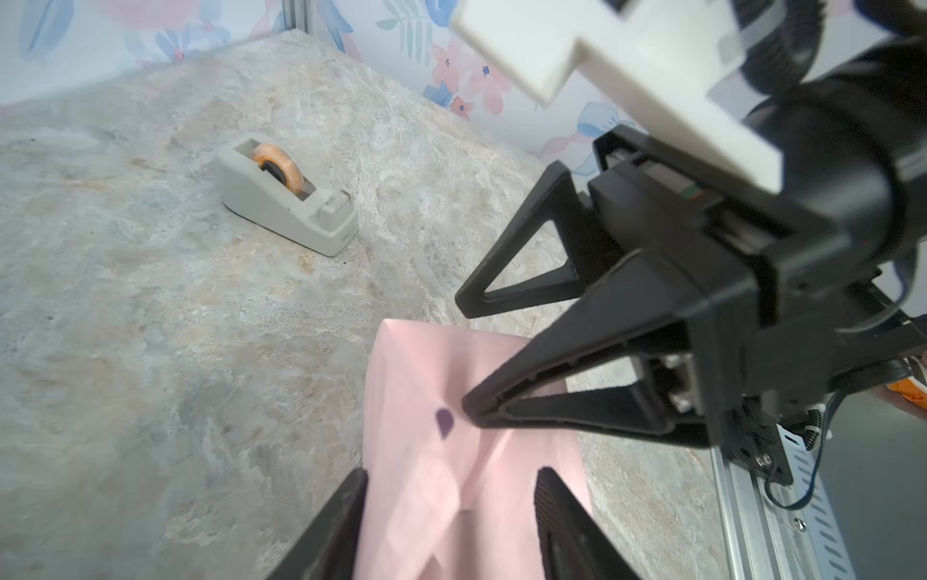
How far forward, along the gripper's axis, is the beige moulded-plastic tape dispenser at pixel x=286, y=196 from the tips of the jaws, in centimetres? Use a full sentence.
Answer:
The gripper's remaining advance to be level with the beige moulded-plastic tape dispenser at pixel x=286, y=196 is 23.2 cm.
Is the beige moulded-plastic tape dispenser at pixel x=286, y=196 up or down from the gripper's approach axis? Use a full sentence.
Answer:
In the gripper frame, the vertical direction toward the beige moulded-plastic tape dispenser at pixel x=286, y=196 is up.
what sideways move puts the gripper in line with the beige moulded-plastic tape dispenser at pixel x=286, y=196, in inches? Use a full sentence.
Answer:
Relative to the jaws, the side-to-side position of the beige moulded-plastic tape dispenser at pixel x=286, y=196 is 5.7 in left.
